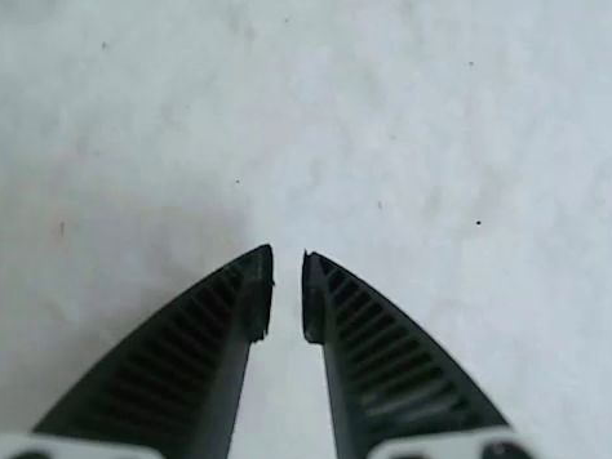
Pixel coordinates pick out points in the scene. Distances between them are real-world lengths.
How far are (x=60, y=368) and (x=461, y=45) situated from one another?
16.2 centimetres

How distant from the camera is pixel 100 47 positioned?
0.17m

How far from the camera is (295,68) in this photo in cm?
18.3

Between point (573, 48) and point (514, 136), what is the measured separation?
0.138ft

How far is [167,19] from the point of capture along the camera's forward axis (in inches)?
6.80

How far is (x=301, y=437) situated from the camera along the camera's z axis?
17.9cm

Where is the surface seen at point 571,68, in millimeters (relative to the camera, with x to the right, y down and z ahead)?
(97, -59, 209)

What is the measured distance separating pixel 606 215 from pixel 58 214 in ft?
0.60

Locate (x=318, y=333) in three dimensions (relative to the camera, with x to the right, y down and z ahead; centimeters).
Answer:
(0.3, 2.2, 12.6)

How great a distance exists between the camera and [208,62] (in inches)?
6.92

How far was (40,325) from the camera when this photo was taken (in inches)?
6.29

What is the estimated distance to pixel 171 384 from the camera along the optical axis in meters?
0.10

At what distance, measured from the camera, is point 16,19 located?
6.39 inches

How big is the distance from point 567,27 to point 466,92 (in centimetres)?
4.9

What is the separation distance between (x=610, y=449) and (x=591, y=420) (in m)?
0.01

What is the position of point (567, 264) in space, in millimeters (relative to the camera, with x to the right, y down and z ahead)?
(93, 13, 206)

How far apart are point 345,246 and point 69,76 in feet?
0.31

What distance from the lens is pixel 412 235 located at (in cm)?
19.1
